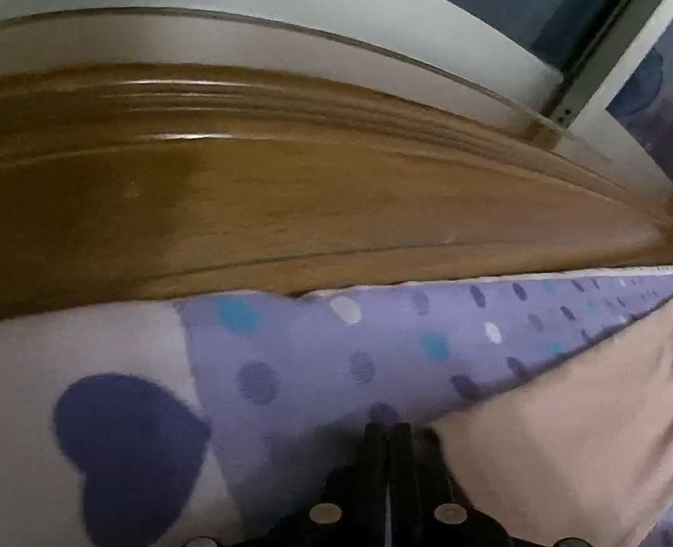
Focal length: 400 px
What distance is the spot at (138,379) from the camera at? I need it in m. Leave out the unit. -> 0.090
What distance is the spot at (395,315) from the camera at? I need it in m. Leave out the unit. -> 0.150
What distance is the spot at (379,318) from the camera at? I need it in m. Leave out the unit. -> 0.145
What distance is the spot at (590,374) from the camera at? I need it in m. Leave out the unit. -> 0.181
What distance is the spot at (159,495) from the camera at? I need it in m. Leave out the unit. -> 0.077
